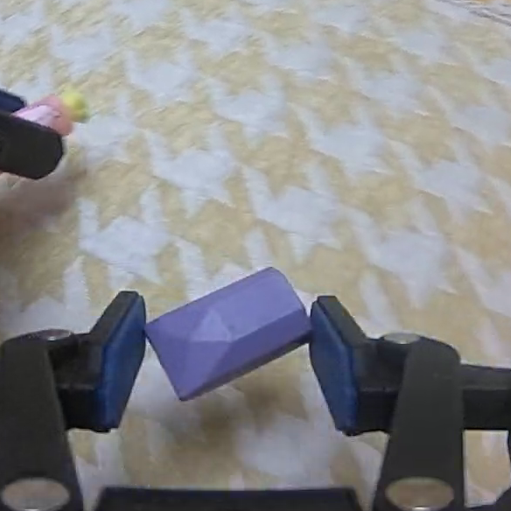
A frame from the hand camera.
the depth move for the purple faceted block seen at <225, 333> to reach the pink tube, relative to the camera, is farther
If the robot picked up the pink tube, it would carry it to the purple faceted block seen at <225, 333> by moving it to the right in the frame.
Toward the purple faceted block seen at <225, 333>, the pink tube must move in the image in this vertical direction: down.
